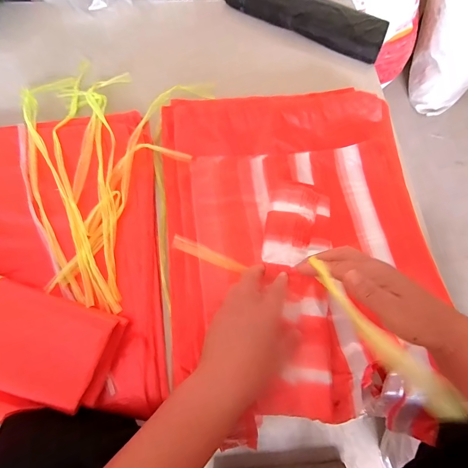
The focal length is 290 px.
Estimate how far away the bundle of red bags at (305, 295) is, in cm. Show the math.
Edges: (295, 182), (297, 415)
True size ≈ 30.9 cm
Apparent size = √((297 - 295)² + (415 - 182)²) = 233 px
Depth = focal length × true size / apparent size = 290 × 30.9 / 233 = 38.5 cm
